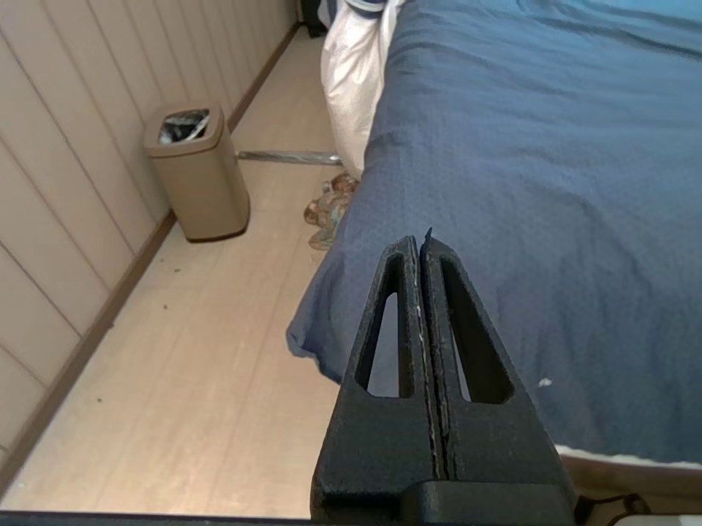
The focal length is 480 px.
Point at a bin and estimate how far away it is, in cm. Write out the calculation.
Position in the image: (194, 163)
Opposite edges: (176, 104), (216, 239)
Size in pixels = sqrt((216 - 176)^2 + (239 - 104)^2) = 141 px
Actual size ≈ 30.2 cm
Distance from the camera = focal length * actual size / size in pixels = 480 * 30.2 / 141 = 102.8 cm
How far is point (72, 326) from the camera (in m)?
0.834
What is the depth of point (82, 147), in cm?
84.9
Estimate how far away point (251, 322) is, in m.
0.893
